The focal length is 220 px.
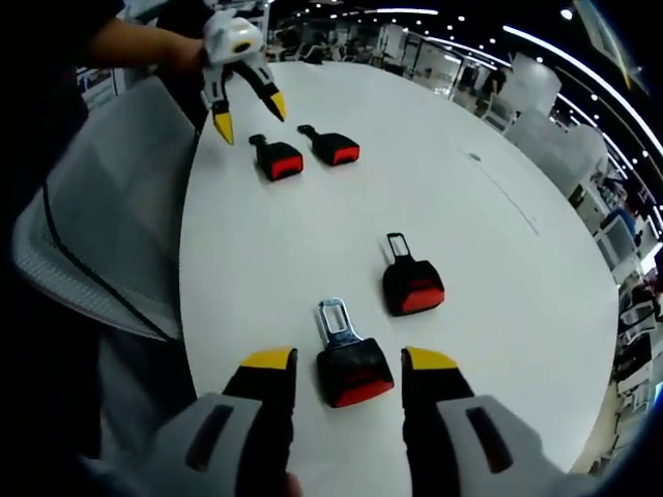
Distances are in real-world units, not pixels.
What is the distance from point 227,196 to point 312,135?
0.188 meters

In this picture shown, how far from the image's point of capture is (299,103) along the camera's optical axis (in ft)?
1.528

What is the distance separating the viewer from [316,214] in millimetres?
247

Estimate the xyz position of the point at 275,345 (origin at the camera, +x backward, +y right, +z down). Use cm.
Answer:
(-16.5, -5.2, 7.4)

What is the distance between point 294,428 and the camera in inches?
5.06

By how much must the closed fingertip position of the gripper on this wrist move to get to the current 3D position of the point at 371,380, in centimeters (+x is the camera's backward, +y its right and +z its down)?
(-0.2, 1.8, 2.1)

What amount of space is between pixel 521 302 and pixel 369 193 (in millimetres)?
262

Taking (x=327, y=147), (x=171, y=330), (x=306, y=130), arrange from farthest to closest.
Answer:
(x=306, y=130)
(x=327, y=147)
(x=171, y=330)

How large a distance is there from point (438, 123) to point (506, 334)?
606 mm

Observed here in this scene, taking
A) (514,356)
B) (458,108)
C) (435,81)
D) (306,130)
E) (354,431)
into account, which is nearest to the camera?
(354,431)

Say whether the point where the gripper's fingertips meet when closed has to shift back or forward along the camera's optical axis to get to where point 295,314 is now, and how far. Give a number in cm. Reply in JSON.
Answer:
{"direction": "forward", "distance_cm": 5.7}

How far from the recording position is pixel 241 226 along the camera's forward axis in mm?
226

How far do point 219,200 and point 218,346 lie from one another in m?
0.179

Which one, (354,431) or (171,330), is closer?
(354,431)

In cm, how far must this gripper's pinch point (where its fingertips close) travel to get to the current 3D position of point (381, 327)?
6.9

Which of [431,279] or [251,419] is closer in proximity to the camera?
[251,419]

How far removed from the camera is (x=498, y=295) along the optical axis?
8.57 inches

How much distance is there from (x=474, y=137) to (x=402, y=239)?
1.986ft

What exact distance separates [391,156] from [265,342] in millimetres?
338

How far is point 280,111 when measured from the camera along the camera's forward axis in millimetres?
252

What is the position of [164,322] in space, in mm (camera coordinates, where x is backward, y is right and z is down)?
(-149, -161, 63)

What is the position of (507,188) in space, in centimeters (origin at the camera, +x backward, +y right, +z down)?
(-37.8, 38.8, -15.2)

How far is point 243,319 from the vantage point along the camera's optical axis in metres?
0.172

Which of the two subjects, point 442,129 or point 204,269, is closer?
point 204,269

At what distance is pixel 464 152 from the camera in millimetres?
431

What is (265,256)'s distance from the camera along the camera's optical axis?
0.209 m

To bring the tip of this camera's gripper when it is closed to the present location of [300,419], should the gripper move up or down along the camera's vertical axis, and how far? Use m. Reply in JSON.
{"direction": "down", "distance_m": 0.066}
